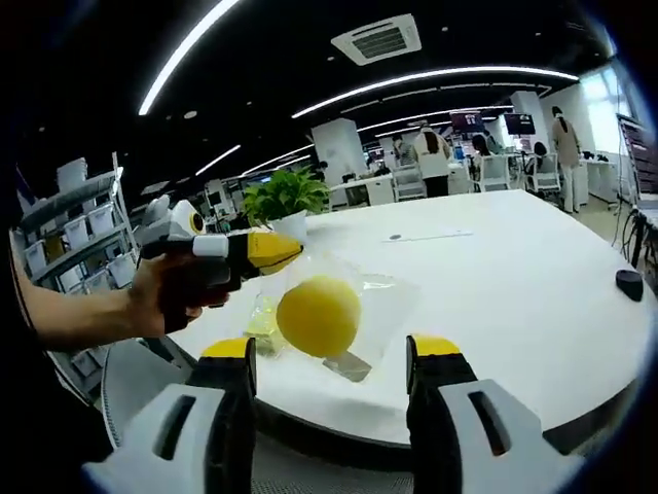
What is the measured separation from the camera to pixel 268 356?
0.32 metres

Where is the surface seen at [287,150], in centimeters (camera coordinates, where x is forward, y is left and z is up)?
(556.7, 120.8, 256.7)

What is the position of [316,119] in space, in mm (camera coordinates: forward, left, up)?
(5113, 391, 3284)

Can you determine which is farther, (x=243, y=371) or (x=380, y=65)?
(x=380, y=65)

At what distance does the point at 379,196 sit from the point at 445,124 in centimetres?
426.7

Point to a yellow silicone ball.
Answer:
(321, 315)

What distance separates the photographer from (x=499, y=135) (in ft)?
13.40

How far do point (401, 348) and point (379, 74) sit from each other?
4185 mm

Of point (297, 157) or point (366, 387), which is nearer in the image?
point (366, 387)

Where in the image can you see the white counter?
[515,287]

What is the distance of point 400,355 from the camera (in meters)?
0.26

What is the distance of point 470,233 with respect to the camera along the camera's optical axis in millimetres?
542

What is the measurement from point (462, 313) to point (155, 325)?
0.42m

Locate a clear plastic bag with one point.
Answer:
(386, 298)

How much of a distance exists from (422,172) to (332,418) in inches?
110.73

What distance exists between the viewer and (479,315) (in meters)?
0.27

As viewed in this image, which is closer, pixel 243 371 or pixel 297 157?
pixel 243 371

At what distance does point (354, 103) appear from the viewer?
14.676 feet

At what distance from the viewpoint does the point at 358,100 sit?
431.5 centimetres

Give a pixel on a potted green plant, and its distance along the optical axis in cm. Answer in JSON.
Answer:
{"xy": [283, 201], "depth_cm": 79.2}

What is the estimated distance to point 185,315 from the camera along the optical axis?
18.7 centimetres
